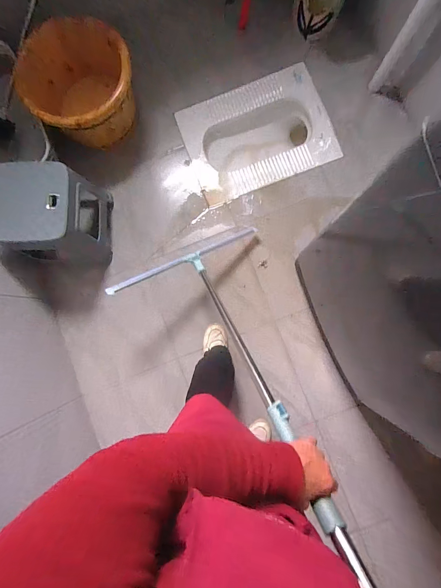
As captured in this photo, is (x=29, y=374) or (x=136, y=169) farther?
(x=136, y=169)

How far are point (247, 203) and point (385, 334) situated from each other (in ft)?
2.55

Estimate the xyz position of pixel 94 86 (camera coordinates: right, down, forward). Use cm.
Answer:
(-55.9, -91.8, 134.9)

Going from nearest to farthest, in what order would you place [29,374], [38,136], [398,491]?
1. [29,374]
2. [398,491]
3. [38,136]

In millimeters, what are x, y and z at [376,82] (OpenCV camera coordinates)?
(636, -858, 1240)

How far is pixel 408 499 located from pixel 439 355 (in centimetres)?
56.9

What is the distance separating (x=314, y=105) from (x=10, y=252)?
1.33 m

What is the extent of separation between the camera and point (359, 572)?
0.39 metres

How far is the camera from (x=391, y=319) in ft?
3.96

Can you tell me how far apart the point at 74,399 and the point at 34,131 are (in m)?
1.10

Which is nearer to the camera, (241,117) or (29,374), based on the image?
(29,374)

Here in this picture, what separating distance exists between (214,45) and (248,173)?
58.1 cm

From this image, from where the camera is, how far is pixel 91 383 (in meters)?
1.17

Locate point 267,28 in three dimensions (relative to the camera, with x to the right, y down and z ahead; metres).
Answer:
(0.196, -1.112, 1.280)

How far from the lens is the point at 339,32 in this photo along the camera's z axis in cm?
122.3

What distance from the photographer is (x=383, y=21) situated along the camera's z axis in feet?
3.72

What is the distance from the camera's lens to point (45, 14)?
3.705ft

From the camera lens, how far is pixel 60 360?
1.15m

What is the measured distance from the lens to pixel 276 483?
1.270 feet

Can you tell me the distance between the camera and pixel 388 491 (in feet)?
3.67

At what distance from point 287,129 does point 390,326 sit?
0.99 meters

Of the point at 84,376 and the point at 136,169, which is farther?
the point at 136,169

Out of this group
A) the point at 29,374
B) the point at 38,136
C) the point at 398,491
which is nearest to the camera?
the point at 29,374
